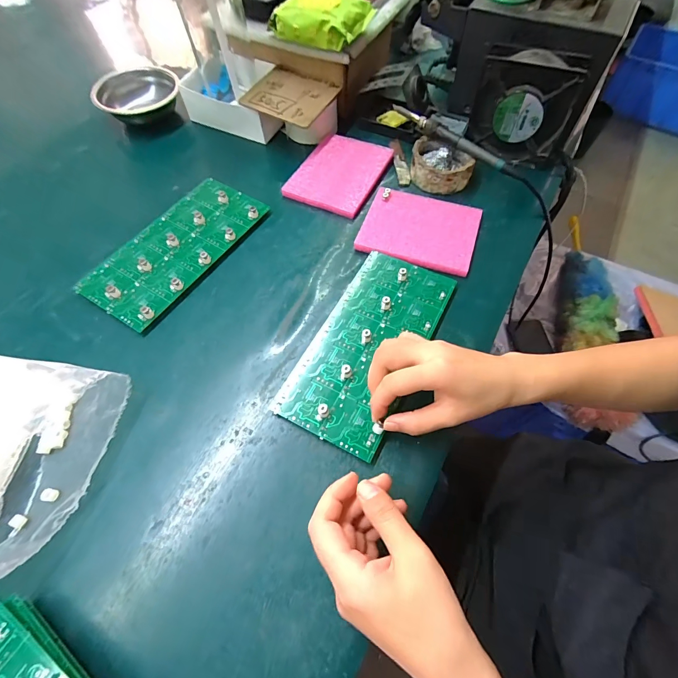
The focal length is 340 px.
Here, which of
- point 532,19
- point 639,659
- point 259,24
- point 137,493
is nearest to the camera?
point 639,659

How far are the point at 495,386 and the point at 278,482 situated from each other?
200 mm

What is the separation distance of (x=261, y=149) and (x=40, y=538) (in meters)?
0.552

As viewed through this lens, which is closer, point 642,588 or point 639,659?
point 639,659

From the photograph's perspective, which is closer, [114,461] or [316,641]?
[316,641]

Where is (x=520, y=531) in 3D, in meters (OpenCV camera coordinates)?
(0.201, 0.213, 0.366)

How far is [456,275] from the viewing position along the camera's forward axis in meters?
0.403

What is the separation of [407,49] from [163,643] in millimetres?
925

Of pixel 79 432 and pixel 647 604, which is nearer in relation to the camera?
pixel 647 604

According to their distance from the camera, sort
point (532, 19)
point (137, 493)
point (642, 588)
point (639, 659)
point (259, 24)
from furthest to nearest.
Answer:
point (259, 24) → point (532, 19) → point (137, 493) → point (642, 588) → point (639, 659)

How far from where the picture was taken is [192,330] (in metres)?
0.378

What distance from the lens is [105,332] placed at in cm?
37.7

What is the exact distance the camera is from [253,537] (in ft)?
0.922

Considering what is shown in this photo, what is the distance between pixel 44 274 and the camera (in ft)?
1.393

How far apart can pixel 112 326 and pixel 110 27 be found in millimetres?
1310

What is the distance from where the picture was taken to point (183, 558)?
0.897ft

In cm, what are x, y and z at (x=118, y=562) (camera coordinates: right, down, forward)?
(-17.6, 17.9, 27.4)

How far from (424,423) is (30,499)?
343 mm

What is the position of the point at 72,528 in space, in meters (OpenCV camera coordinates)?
(-0.213, 0.152, 0.276)

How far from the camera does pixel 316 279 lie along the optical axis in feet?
1.350

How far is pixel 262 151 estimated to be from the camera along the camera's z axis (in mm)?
558

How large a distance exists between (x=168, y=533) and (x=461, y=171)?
514mm

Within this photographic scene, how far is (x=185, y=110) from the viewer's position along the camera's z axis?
23.23 inches
